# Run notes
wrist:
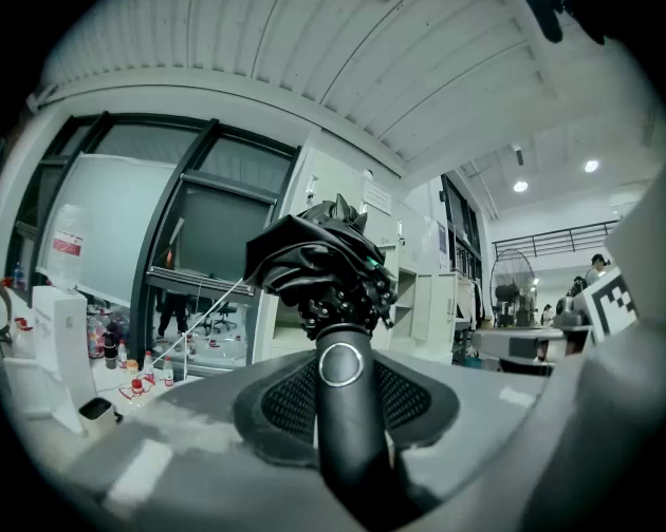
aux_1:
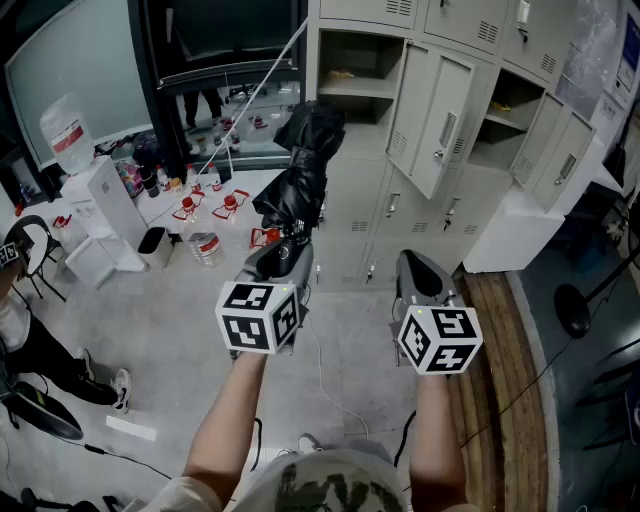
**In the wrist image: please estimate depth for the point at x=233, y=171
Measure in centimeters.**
Approximately 120.6 cm.

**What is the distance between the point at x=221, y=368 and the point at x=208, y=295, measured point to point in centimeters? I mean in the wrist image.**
Approximately 66.2 cm.

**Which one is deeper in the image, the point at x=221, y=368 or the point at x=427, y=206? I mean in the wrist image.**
The point at x=427, y=206.

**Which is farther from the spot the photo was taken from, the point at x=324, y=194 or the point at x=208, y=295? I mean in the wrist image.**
The point at x=208, y=295.

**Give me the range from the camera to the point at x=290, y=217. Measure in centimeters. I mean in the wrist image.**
Approximately 10.1 cm.

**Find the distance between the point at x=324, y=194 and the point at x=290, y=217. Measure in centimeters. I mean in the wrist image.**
Approximately 65.4 cm.

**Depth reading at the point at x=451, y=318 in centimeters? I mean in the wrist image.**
Approximately 74.5 cm.

